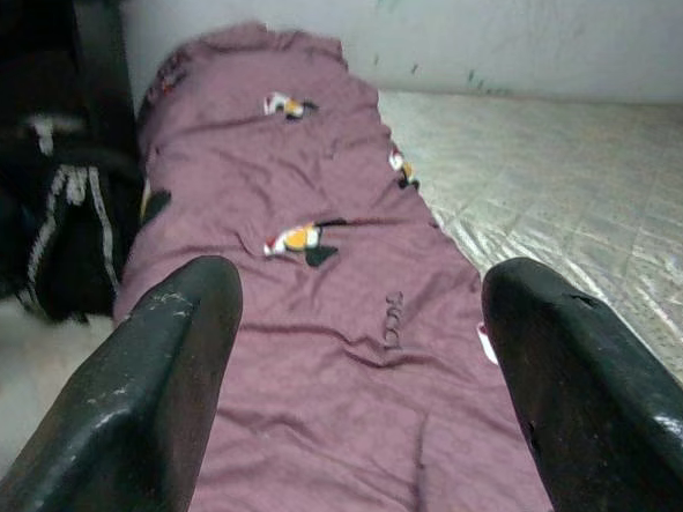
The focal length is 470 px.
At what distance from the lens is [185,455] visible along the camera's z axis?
0.227 ft

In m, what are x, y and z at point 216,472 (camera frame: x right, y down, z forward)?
(-0.109, 0.189, 0.409)

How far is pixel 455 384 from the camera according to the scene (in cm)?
51.5

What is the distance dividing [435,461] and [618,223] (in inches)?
27.27

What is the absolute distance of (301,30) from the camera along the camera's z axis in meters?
1.226

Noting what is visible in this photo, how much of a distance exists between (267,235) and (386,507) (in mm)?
409

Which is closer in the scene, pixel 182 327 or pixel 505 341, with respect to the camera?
pixel 182 327

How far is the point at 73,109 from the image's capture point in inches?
35.76

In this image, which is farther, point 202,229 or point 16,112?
point 16,112

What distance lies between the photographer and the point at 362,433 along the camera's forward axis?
455 mm

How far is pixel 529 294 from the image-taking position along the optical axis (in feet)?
0.274

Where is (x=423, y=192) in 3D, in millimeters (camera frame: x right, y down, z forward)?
(156, -120, 898)

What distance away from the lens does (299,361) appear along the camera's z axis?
0.513 meters

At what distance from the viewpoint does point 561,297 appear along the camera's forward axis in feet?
0.253

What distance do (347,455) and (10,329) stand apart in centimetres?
89.6

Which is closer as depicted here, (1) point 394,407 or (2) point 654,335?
(1) point 394,407

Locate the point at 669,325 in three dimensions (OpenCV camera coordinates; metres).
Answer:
(0.472, 0.100, 0.681)

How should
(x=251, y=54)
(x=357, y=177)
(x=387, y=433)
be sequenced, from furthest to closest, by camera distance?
(x=251, y=54)
(x=357, y=177)
(x=387, y=433)

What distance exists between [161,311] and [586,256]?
2.783 ft

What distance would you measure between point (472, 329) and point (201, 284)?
0.545 meters

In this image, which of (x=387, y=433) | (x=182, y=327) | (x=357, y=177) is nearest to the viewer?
(x=182, y=327)

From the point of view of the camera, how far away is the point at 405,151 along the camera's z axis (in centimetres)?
103.5

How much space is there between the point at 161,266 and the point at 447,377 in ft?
1.299
